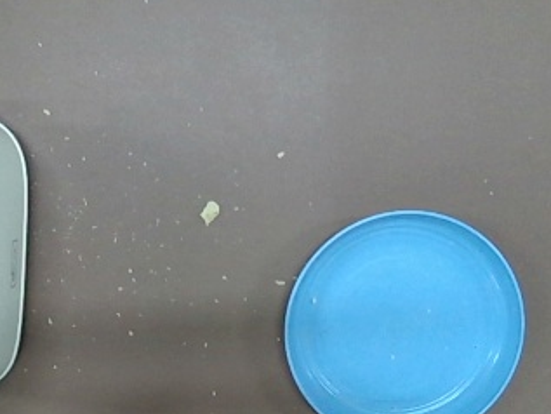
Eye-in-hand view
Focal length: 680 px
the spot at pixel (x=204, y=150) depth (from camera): 0.563 meters
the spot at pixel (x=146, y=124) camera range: 0.558 meters
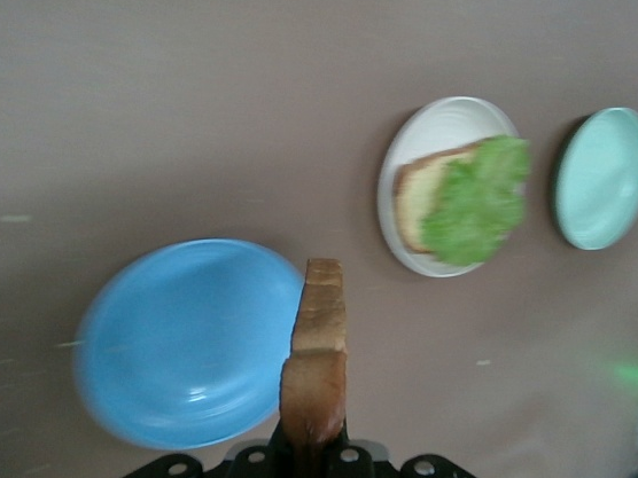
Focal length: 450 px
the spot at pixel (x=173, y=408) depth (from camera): 0.414 meters
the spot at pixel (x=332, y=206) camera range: 0.453 meters
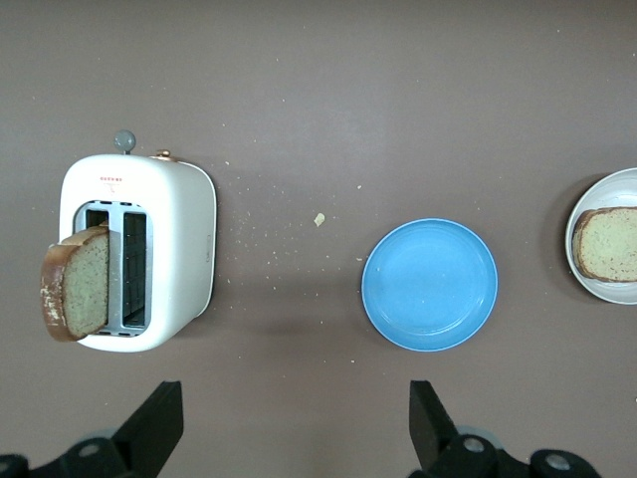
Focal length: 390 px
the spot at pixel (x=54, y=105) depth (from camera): 0.557 meters
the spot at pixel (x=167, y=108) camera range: 0.556 meters
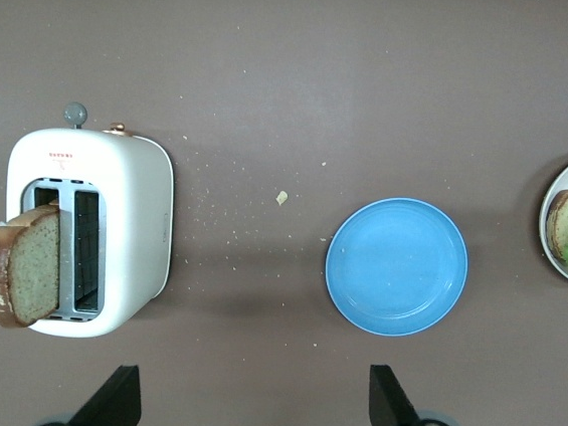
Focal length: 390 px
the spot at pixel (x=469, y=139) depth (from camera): 0.544 meters
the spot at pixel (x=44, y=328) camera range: 0.401 meters
